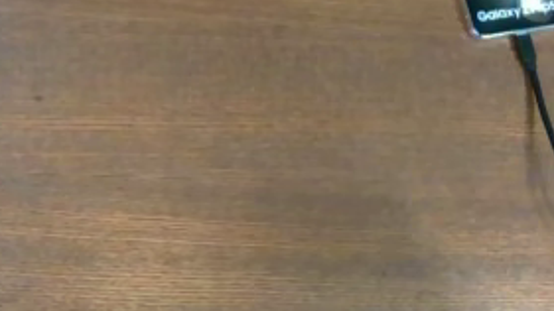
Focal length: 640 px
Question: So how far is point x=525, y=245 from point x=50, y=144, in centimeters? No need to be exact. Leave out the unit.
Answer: 30

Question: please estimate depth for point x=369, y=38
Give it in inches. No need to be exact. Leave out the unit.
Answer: 16

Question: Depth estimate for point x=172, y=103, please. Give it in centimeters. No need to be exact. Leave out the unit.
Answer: 39

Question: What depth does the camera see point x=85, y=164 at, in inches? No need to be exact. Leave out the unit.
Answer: 15

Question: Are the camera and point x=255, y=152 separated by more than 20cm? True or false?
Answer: true

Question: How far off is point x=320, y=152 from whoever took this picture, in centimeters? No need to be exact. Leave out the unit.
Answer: 40

